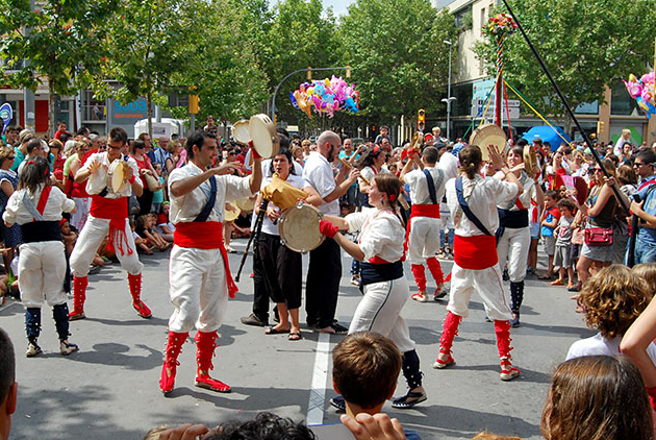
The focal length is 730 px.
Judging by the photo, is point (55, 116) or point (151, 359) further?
point (55, 116)

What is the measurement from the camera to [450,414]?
5757mm

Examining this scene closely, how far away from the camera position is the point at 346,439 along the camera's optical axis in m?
1.72

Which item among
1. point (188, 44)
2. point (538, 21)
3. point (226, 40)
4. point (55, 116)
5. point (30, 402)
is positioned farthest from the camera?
point (538, 21)

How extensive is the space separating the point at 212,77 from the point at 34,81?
12551 millimetres

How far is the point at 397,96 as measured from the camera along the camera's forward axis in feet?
195

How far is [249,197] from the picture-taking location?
6.75 m

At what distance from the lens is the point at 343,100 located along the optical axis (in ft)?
83.5

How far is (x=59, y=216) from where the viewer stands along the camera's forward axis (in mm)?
6950

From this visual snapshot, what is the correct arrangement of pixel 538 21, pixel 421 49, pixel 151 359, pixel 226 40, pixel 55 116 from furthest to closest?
pixel 421 49, pixel 538 21, pixel 226 40, pixel 55 116, pixel 151 359

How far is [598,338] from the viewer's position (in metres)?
4.05

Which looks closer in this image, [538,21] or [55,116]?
[55,116]

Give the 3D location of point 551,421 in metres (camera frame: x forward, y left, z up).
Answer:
(2.49, -0.74, -0.67)

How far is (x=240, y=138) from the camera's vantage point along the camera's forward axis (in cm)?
722

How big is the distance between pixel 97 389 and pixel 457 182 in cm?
378

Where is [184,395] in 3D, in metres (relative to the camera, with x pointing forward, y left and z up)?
(5.95, 1.18, -1.44)

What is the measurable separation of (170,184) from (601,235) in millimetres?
5653

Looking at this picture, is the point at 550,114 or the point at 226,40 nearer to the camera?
the point at 226,40

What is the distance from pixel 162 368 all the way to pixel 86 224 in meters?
2.85

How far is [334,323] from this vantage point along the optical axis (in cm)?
820

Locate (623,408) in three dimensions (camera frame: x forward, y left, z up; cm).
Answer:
(239, -93, -60)

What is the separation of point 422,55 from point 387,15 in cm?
433

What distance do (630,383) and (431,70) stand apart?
60.2 m
